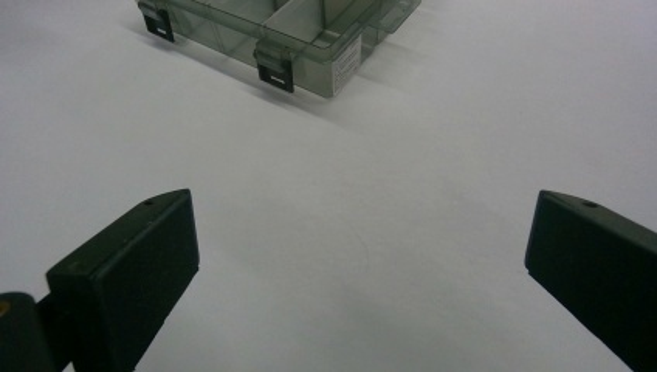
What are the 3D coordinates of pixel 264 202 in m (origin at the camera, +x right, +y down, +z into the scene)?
(-0.036, 0.010, 0.194)

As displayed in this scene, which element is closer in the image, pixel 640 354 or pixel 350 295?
pixel 640 354

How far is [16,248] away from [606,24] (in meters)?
0.42

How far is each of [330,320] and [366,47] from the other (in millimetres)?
175

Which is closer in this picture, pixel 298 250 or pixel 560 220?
pixel 560 220

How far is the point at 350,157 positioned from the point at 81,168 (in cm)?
17.2

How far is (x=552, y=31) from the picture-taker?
0.25 meters

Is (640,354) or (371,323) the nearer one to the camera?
(640,354)

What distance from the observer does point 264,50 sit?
0.685 ft

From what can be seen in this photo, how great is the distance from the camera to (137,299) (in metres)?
0.07

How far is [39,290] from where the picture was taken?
17.6 centimetres

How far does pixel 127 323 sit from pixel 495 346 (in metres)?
0.15

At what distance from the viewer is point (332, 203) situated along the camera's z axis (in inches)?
7.50

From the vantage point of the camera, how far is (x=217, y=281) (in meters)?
0.17

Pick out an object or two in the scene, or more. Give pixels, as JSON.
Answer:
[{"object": "box", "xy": [285, 31]}]

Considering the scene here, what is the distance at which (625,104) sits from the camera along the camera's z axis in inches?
8.41

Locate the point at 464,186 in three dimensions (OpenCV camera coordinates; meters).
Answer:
(0.077, 0.001, 0.191)

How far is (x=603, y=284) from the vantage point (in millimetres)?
72
